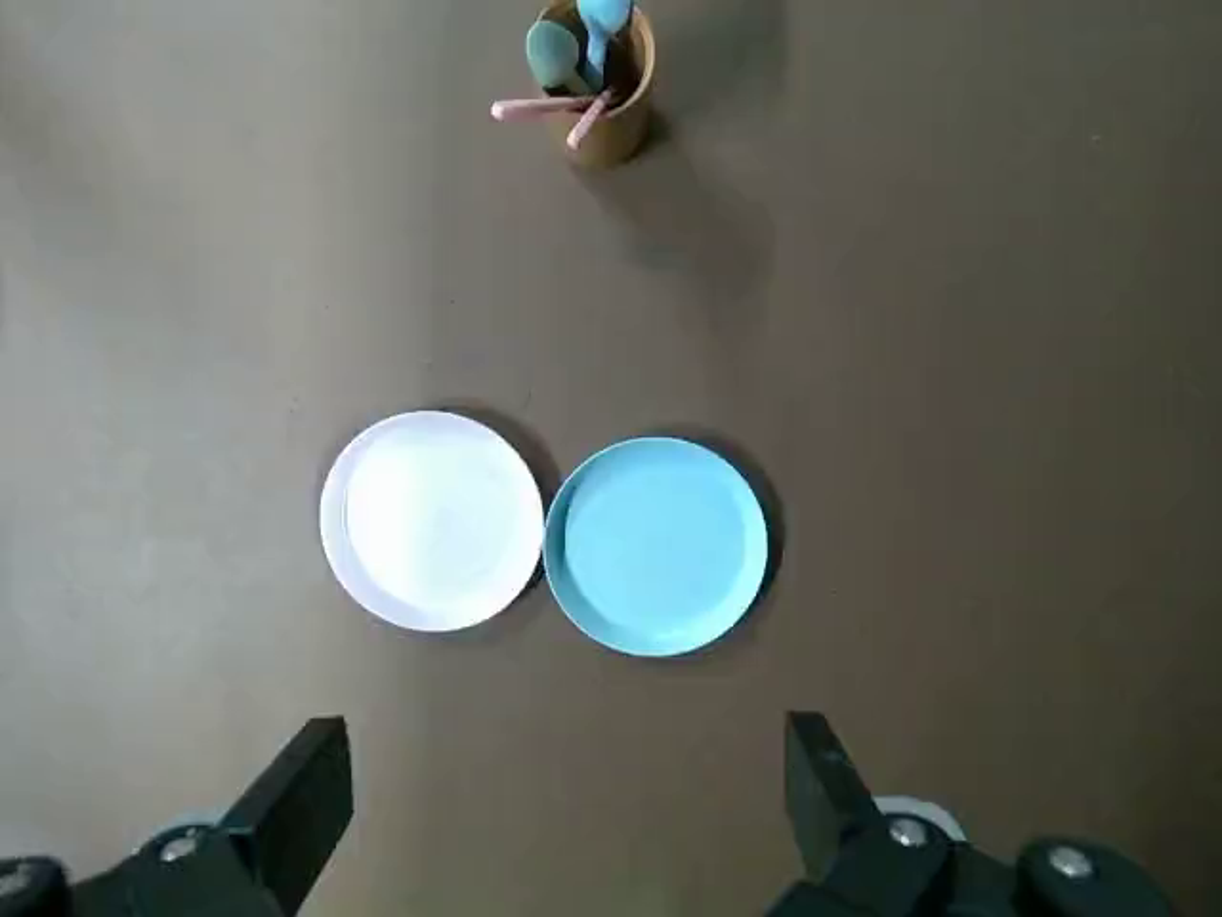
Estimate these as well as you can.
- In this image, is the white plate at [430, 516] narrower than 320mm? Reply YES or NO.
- YES
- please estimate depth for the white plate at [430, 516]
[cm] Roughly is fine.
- Around 62cm
